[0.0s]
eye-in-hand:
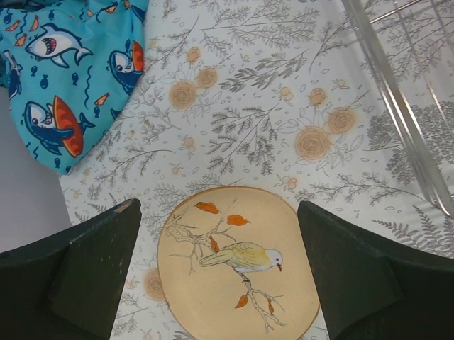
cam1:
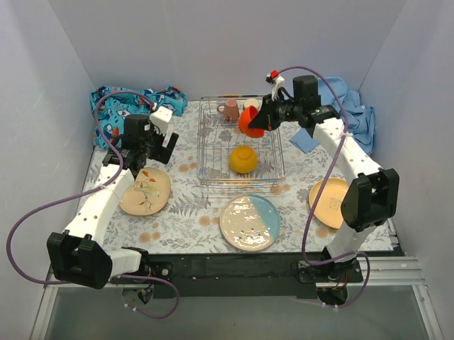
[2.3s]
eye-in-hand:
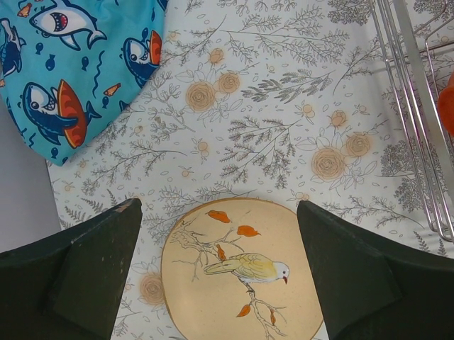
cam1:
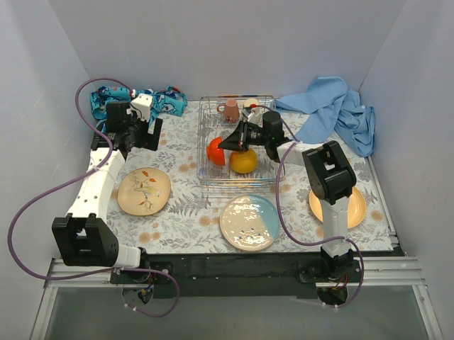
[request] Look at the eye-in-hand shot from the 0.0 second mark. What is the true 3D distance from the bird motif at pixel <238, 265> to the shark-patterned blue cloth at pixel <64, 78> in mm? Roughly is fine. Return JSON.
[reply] {"answer_mm": 329}
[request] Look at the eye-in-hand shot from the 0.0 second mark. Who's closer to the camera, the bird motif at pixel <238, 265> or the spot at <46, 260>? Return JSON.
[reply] {"answer": "spot at <46, 260>"}
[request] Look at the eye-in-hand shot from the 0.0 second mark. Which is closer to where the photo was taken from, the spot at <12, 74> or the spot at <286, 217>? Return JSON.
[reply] {"answer": "spot at <286, 217>"}
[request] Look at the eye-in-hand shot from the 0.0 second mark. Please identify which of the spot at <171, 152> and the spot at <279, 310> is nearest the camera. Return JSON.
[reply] {"answer": "spot at <279, 310>"}
